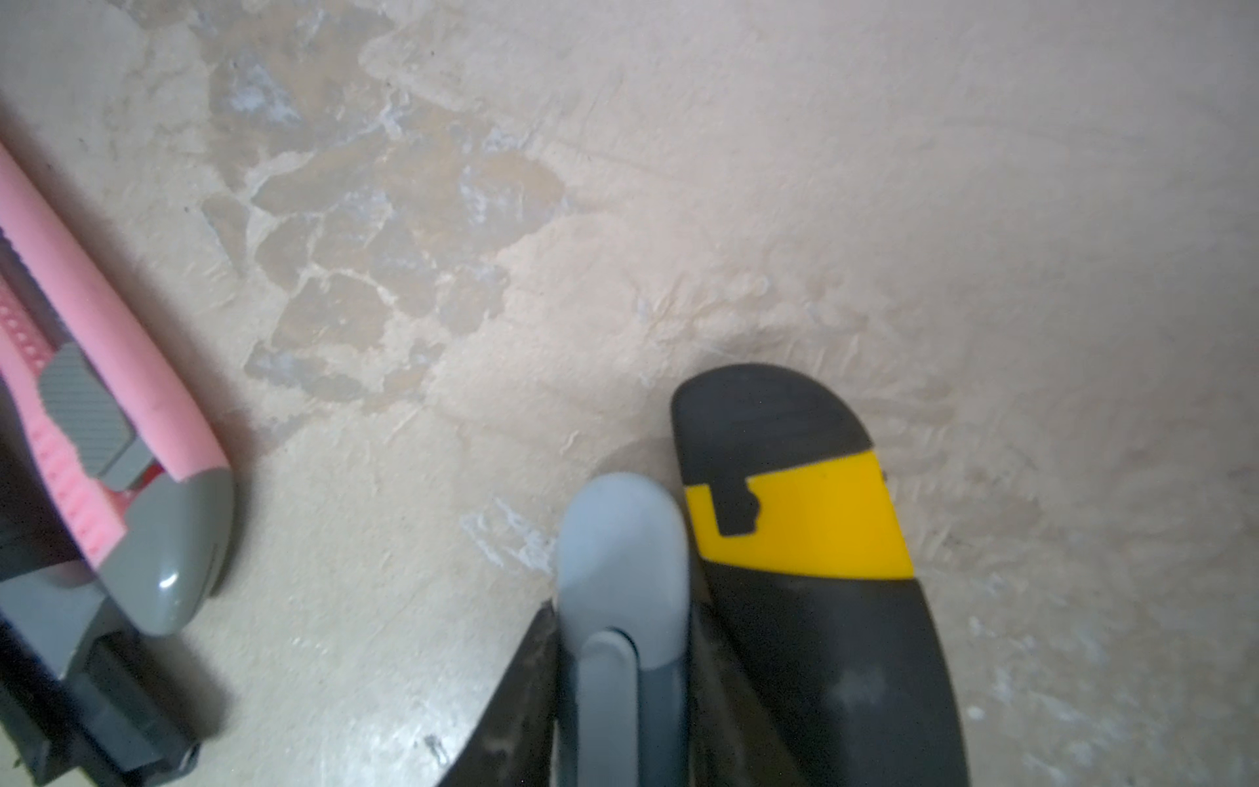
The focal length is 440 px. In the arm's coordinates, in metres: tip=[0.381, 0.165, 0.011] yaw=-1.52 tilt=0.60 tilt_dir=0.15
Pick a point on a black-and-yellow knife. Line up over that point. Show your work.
Black-and-yellow knife: at (797, 517)
Going straight down, the gripper lands at: (624, 641)
Gap right in the picture ≈ 0.033 m
Gap up in the picture ≈ 0.026 m
Picture right, in the arm's axes = (cos(yaw), sin(yaw)) = (cos(-1.52), sin(-1.52)) = (0.051, -0.999)
Picture up, in the arm's axes = (-sin(yaw), cos(yaw)) = (0.999, 0.051)
Move = gap right · picture right + gap up · picture up = 0.033 · (0.051, -0.999) + 0.026 · (0.999, 0.051) = (0.028, -0.032) m
Target = tip + move = (0.381, 0.165) + (0.028, -0.032) = (0.409, 0.133) m
Distance to move = √(0.028² + (-0.032)²) = 0.043 m
Lined up already (within 0.02 m)? 0.043 ≥ 0.02, so no
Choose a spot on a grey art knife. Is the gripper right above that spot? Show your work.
Grey art knife: at (619, 539)
Going straight down, the gripper lands at: (624, 641)
Gap right in the picture ≈ 0.000 m
Gap up in the picture ≈ 0.021 m
Picture right, in the arm's axes = (cos(yaw), sin(yaw)) = (cos(-1.52), sin(-1.52)) = (0.051, -0.999)
Picture up, in the arm's axes = (-sin(yaw), cos(yaw)) = (0.999, 0.051)
Move = gap right · picture right + gap up · picture up = 0.000 · (0.051, -0.999) + 0.021 · (0.999, 0.051) = (0.021, 0.001) m
Target = tip + move = (0.381, 0.165) + (0.021, 0.001) = (0.402, 0.166) m
Distance to move = √(0.021² + 0.001²) = 0.021 m
Lined up (within 0.02 m)? 0.021 ≥ 0.02, so no
